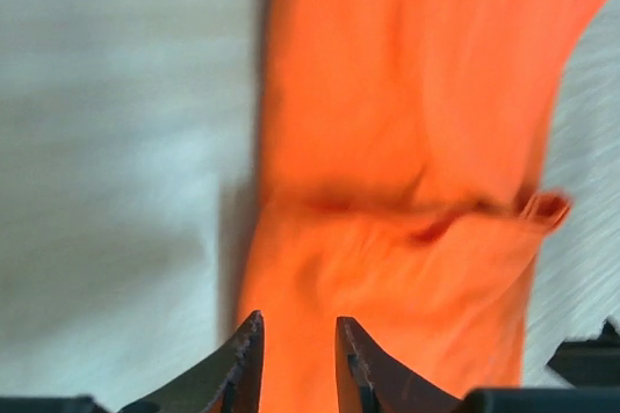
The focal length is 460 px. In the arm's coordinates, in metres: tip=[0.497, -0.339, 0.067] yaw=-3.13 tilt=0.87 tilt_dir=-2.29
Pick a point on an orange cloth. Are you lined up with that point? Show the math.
Orange cloth: pixel (405, 217)
Where the gripper would land if lowered straight down: (248, 295)
Gap right in the image ≈ 0.074 m
Gap up in the image ≈ 0.024 m
Image right, in the arm's axes = (cos(yaw), sin(yaw)) = (cos(-3.13), sin(-3.13)) = (-1.000, -0.012)
Image up, in the arm's axes = (-sin(yaw), cos(yaw)) = (0.012, -1.000)
Move = gap right × image right + gap up × image up = 0.074 × (-1.000, -0.012) + 0.024 × (0.012, -1.000) = (-0.074, -0.025) m
Goal = tip + move = (0.497, -0.339) + (-0.074, -0.025) = (0.423, -0.364) m
Distance to move = √((-0.074)² + (-0.025)²) = 0.078 m
Lined up (within 0.02 m)? 0.078 ≥ 0.02, so no
